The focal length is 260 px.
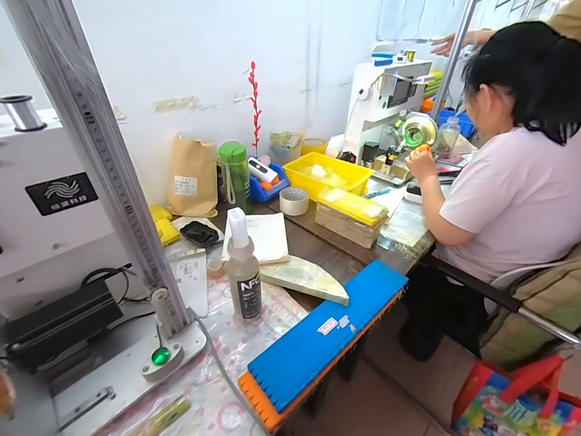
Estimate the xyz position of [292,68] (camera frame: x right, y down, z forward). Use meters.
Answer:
(0.008, -0.502, 0.870)

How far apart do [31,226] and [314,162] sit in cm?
72.8

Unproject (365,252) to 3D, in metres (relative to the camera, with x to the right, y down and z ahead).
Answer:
(0.180, 0.081, 0.620)

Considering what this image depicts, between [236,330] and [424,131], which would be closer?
[236,330]

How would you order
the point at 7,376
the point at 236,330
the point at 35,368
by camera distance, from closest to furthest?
the point at 7,376 < the point at 35,368 < the point at 236,330

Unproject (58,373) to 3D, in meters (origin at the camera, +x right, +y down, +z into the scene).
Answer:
(-0.340, 0.228, 0.380)

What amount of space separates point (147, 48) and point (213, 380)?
662mm

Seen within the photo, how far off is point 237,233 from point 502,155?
0.543m

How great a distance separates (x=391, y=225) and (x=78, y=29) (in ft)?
2.257

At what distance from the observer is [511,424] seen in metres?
0.631

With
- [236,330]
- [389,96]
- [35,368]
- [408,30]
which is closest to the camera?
[35,368]

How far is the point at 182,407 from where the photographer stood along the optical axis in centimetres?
37.0

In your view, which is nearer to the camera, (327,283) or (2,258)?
(2,258)

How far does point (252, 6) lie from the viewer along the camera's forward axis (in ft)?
2.330

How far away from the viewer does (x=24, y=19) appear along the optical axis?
0.180 meters

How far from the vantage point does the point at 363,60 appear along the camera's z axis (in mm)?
1096

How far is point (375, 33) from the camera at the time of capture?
1.091 m

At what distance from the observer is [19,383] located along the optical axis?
29.2cm

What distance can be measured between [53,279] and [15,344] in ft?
0.284

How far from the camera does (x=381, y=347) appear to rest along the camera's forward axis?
1045 mm

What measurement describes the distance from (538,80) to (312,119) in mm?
667

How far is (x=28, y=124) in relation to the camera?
27.7 cm

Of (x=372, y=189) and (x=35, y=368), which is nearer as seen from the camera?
(x=35, y=368)
